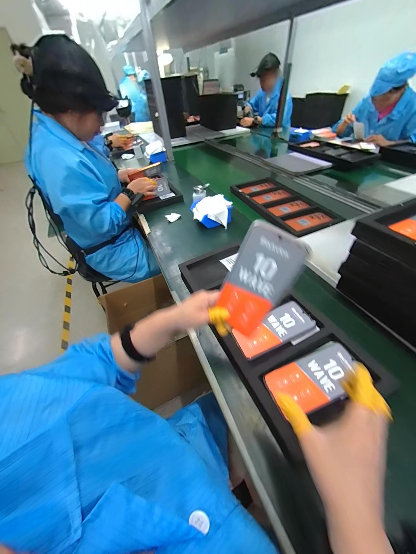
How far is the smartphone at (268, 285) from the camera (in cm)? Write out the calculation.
Edge pixels: (284, 231), (233, 329)
True size across the view ≈ 15.8 cm
Size in pixels = √((284 − 233)² + (329 − 231)²) = 110 px
Focal length ≈ 200 px
Distance from the camera = focal length × true size / size in pixels = 200 × 15.8 / 110 = 28.7 cm
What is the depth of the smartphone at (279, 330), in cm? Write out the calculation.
Edge pixels: (239, 348), (307, 313)
True size across the view ≈ 16.4 cm
Size in pixels = √((307 − 239)² + (348 − 313)²) = 76 px
Distance from the camera = focal length × true size / size in pixels = 200 × 16.4 / 76 = 43.2 cm
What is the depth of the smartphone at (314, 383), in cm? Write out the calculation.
Edge pixels: (273, 398), (353, 358)
True size across the view ≈ 15.9 cm
Size in pixels = √((353 − 273)² + (398 − 358)²) = 89 px
Distance from the camera = focal length × true size / size in pixels = 200 × 15.9 / 89 = 35.7 cm
